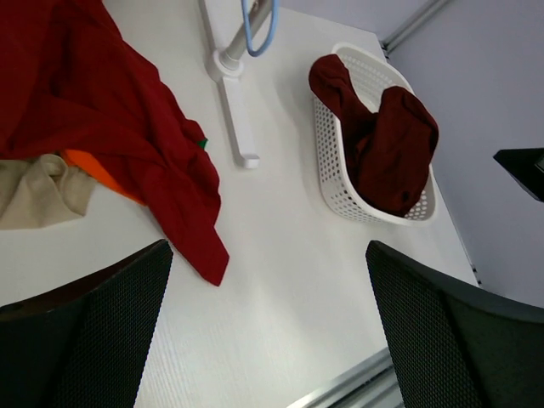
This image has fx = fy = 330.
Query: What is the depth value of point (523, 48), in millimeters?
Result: Point (523, 48) sits 702 mm from the camera.
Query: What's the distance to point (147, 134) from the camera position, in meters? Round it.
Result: Measured from the camera, point (147, 134) is 0.40 m away.
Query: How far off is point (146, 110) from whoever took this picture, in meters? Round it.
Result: In this image, the depth of point (146, 110) is roughly 0.39 m.
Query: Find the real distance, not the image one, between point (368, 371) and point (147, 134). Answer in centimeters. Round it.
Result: The 3D distance between point (368, 371) and point (147, 134) comes to 47 cm.
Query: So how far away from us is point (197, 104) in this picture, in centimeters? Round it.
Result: From the lens, point (197, 104) is about 51 cm away.
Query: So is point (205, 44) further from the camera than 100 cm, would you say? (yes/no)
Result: No.
